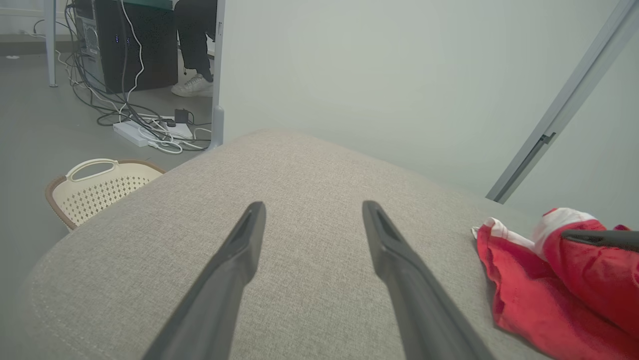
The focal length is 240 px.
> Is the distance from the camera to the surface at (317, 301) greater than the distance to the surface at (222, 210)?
no
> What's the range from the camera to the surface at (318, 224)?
27.2 centimetres
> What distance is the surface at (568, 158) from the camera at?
63.6 centimetres
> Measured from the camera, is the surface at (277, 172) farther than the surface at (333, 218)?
yes
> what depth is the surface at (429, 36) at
60.2 centimetres
